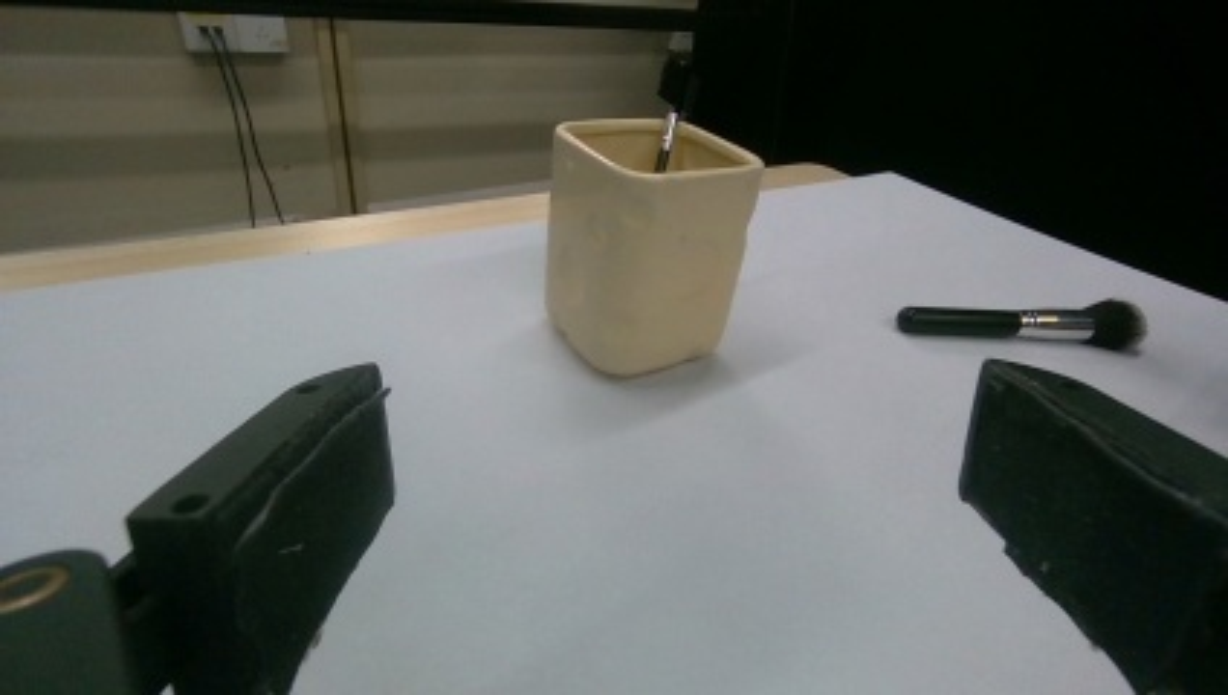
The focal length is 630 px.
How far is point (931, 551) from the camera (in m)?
0.249
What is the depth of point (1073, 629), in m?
0.226
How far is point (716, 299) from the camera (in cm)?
31.7
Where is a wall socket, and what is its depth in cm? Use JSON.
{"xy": [253, 33], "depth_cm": 117.5}
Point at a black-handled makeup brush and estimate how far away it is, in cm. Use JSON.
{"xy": [1107, 325], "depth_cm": 39.8}
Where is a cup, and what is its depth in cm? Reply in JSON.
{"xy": [647, 247], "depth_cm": 27.3}
